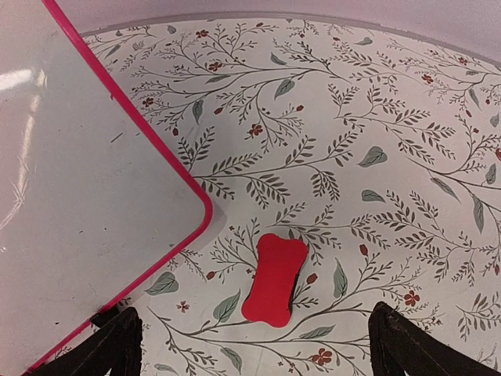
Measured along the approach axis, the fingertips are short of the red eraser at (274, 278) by 8 cm.
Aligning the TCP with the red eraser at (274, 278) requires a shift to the right.
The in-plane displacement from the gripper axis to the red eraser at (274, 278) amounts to 2 cm right and 6 cm down.
